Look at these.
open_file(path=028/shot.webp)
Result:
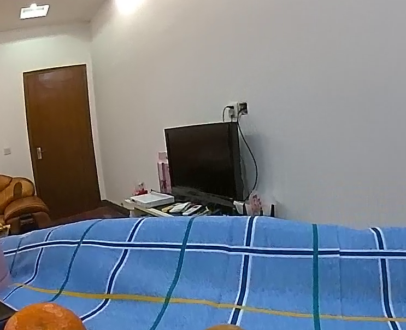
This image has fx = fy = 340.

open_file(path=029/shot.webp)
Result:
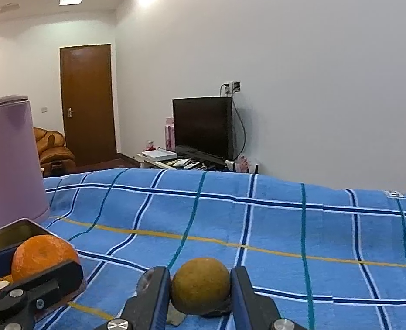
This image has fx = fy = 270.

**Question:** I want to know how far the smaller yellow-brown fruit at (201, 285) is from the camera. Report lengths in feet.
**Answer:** ~0.3 feet.

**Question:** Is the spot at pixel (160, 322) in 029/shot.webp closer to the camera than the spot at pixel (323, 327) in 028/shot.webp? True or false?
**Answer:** True.

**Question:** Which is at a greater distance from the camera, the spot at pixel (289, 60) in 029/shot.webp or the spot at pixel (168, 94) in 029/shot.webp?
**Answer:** The spot at pixel (168, 94) in 029/shot.webp.

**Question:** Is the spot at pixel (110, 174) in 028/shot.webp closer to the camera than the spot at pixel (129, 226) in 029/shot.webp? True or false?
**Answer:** False.

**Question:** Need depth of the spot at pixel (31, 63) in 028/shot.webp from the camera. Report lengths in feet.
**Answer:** ~13.1 feet.

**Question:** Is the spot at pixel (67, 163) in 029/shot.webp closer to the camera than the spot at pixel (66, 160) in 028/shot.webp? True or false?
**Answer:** True.

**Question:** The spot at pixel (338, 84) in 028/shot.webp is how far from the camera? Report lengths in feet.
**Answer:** ~4.6 feet.

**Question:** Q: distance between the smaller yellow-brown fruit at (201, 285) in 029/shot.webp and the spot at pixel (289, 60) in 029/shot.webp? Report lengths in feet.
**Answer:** ~5.3 feet.

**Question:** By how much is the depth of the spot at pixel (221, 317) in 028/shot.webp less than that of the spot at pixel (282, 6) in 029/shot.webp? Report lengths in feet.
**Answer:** 3.7 feet.

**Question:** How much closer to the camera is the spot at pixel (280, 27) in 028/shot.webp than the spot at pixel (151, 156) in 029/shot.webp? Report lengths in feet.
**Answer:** 2.5 feet.

